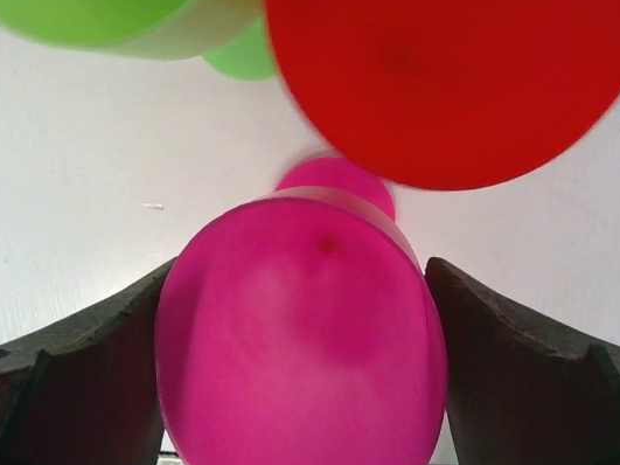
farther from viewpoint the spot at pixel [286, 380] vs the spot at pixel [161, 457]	the spot at pixel [161, 457]
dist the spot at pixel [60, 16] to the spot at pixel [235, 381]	109 millimetres
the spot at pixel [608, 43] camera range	98 millimetres
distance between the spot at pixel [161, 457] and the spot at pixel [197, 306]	273 millimetres
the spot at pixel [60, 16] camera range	122 millimetres
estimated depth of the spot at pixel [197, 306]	113 millimetres
